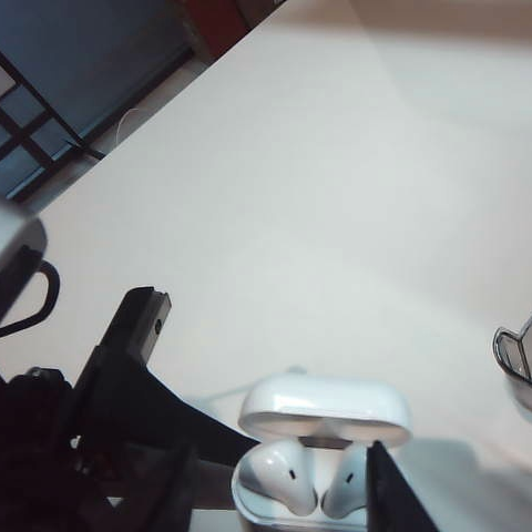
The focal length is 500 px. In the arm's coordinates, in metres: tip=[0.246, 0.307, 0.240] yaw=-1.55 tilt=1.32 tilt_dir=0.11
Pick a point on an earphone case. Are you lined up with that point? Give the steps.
Earphone case: at (321, 460)
Spot straight below the gripper: (336, 512)
Gap right in the image: about -0.004 m
Gap up in the image: about 0.013 m
Image right, in the arm's axes = (cos(yaw), sin(yaw)) = (cos(-1.55), sin(-1.55)) = (0.021, -1.000)
Image up, in the arm's axes = (-sin(yaw), cos(yaw)) = (1.000, 0.021)
Move = gap right * image right + gap up * image up = -0.004 * (0.021, -1.000) + 0.013 * (1.000, 0.021) = (0.013, 0.004) m
New position = tip + move = (0.246, 0.307) + (0.013, 0.004) = (0.259, 0.311) m
Distance to move = sqrt(0.013^2 + 0.004^2) = 0.014 m
Lined up (within 0.02 m)? 0.014 < 0.02, so yes
